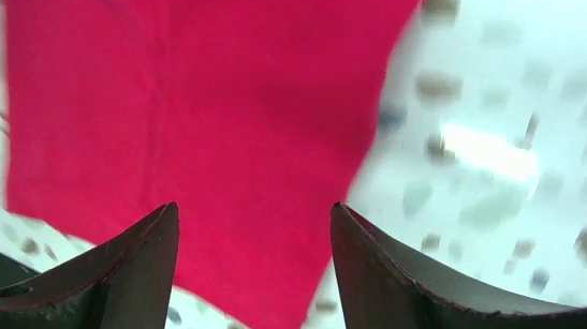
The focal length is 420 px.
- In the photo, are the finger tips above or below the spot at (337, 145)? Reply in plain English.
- The finger tips appear below the spot at (337, 145) in the photo.
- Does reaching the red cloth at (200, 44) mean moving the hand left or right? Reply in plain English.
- Left, I think.
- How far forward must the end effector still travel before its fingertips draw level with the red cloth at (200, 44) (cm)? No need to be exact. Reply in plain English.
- Around 10 centimeters forward.
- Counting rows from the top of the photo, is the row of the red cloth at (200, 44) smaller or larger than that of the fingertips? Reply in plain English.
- The row number is smaller for the red cloth at (200, 44).
